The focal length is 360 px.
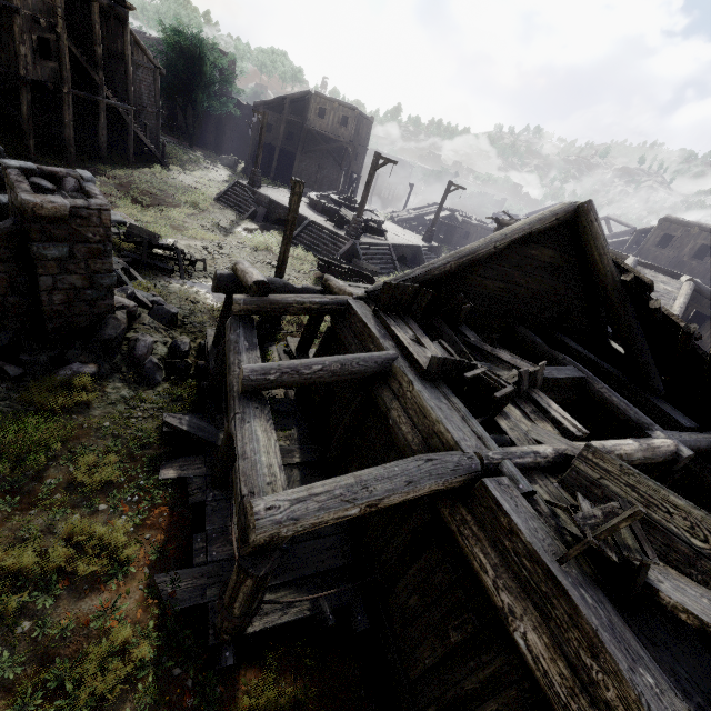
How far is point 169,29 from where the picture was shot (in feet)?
114

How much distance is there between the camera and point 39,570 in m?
4.46

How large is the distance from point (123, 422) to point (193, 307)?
5963mm

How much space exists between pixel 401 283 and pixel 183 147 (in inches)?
1723

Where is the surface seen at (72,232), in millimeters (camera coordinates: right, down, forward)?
(-5471, -2375, 6879)

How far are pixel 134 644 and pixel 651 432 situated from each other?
328 inches

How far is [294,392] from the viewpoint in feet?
30.5

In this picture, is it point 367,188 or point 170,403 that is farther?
point 367,188

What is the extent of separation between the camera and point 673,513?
3713mm

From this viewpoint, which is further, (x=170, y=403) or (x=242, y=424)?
(x=170, y=403)

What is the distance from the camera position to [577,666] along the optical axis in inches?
114

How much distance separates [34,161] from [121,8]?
11.2 m

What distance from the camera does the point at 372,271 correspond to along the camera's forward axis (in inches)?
750

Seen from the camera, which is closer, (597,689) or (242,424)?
(597,689)

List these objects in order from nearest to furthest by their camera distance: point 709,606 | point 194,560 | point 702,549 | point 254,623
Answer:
point 709,606 → point 702,549 → point 254,623 → point 194,560

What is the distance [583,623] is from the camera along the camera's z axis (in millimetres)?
2902

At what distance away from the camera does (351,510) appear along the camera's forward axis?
353 centimetres

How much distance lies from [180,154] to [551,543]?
40415 millimetres

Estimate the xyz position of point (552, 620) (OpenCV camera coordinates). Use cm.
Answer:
(172, 231, 310)

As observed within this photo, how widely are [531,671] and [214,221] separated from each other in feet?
75.9

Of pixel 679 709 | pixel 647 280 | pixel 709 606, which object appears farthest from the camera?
pixel 647 280

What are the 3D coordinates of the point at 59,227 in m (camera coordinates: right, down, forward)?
(-5.57, -2.41, 6.68)

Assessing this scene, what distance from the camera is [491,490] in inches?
148
